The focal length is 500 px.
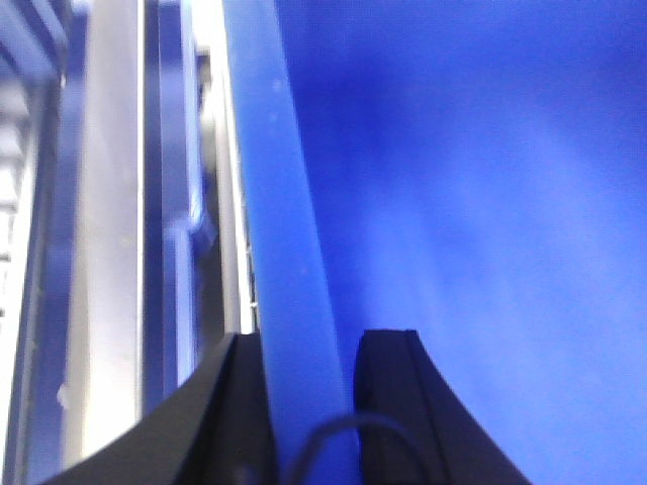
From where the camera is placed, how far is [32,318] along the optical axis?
30.5cm

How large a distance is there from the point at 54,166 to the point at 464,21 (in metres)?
0.290

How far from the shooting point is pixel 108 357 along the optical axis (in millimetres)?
264

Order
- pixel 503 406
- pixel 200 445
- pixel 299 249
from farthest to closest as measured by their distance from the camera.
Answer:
1. pixel 503 406
2. pixel 299 249
3. pixel 200 445

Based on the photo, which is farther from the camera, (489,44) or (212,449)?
(489,44)

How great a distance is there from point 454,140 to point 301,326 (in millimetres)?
244

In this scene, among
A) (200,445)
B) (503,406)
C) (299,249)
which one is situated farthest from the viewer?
(503,406)

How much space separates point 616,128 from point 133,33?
13.28 inches

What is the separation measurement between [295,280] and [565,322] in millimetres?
226

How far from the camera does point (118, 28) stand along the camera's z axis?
36.9 centimetres

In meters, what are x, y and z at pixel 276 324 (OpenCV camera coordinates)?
(-0.007, 0.020, 0.094)

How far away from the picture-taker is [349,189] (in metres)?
0.298

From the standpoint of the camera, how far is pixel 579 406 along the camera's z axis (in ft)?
0.834

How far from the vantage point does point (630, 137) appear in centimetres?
32.2

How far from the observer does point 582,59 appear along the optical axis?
328 millimetres

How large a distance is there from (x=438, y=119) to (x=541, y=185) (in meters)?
0.074

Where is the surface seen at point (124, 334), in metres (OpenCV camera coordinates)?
(-0.100, 0.062, 0.269)

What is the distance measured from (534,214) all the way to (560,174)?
0.034m

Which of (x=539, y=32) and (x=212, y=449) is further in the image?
(x=539, y=32)

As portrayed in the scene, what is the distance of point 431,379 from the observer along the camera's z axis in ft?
0.294

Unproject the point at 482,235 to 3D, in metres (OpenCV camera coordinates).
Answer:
(0.099, 0.009, 0.289)

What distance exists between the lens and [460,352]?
0.260m

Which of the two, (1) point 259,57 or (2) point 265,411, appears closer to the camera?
(2) point 265,411
